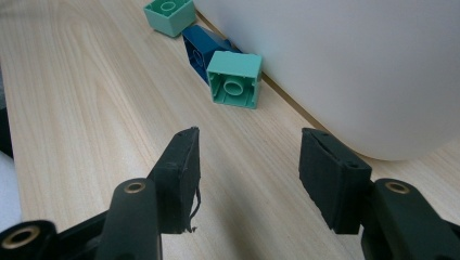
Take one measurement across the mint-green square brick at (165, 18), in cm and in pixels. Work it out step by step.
Real size ≈ 4.3 cm
Edges: (147, 18), (195, 18)
Apparent size = 195 − 147 = 48 px
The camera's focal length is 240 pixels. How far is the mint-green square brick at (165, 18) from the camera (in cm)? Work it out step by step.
Depth = focal length × real size / apparent size = 240 × 4.3 / 48 = 21.5 cm
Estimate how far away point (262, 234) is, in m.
0.122
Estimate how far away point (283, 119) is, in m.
0.159
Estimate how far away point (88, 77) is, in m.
0.195
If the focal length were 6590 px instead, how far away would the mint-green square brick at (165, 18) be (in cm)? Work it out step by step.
Depth = focal length × real size / apparent size = 6590 × 4.3 / 48 = 590.4 cm
